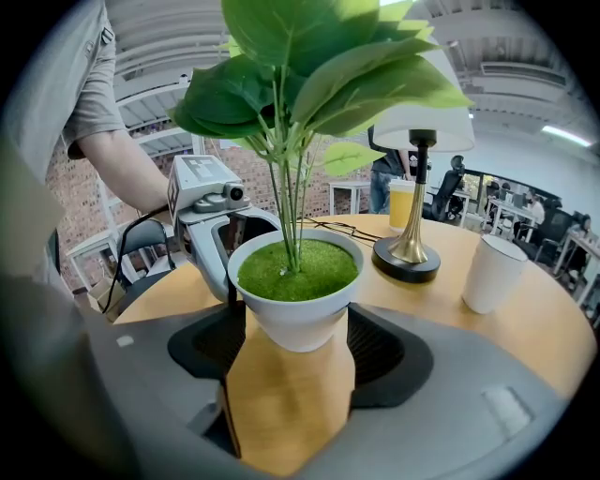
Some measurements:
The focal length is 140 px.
<question>Can you see whether the spot at column 399, row 290 or the spot at column 319, row 187 is farther from the camera?</question>
<answer>the spot at column 319, row 187</answer>
<question>Where along the depth axis is the spot at column 246, row 152, counting from the camera in cm?</question>
<answer>about 174.0 cm</answer>
<question>What's the depth to the spot at column 187, row 137 in cm?</question>
<answer>about 106.7 cm</answer>
<question>I'm wondering how far the spot at column 246, row 152 is from the spot at column 193, row 142. (Unit: cm)</question>
<answer>about 88.5 cm</answer>
